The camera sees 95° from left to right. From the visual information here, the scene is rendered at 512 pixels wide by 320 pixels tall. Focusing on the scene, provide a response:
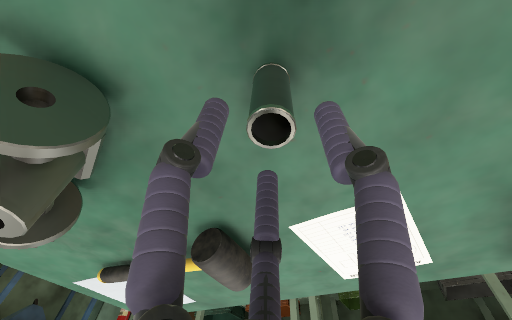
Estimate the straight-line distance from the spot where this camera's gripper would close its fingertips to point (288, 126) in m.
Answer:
0.030

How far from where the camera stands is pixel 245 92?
198mm

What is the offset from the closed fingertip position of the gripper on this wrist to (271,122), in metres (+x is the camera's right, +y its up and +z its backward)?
(0.004, 0.020, -0.039)

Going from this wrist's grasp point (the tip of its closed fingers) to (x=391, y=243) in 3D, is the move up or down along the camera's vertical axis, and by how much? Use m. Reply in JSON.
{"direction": "down", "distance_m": 0.029}

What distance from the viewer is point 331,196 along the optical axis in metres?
0.283

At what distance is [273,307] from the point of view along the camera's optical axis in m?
0.098

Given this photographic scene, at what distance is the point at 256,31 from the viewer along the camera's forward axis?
0.546ft

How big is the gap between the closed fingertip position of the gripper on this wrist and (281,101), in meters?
0.029

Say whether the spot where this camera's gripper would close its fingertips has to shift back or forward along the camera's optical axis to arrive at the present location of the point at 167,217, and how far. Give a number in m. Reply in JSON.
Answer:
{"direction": "back", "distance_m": 0.064}

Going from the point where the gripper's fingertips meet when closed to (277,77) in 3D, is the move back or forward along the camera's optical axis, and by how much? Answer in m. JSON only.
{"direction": "forward", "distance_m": 0.031}

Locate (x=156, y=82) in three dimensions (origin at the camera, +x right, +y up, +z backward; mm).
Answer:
(-83, 65, -196)

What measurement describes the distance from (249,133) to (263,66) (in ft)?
0.221

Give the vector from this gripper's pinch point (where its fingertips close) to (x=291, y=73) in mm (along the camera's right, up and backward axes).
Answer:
(20, 61, -56)

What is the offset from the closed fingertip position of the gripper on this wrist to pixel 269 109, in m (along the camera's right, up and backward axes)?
(0.000, 0.021, 0.001)

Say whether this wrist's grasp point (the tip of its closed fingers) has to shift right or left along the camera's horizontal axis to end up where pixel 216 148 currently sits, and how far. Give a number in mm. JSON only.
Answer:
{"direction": "left", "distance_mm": 25}

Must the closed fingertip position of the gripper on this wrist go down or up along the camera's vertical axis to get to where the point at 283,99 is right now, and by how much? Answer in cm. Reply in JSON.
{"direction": "up", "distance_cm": 2.9}

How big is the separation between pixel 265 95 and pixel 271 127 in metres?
0.028

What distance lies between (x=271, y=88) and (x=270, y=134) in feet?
0.098

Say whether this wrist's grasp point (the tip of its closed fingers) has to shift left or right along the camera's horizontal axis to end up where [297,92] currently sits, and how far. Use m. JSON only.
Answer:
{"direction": "right", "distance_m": 0.027}

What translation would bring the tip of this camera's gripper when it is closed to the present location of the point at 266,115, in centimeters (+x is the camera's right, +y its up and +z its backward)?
(0.0, 2.6, -4.5)
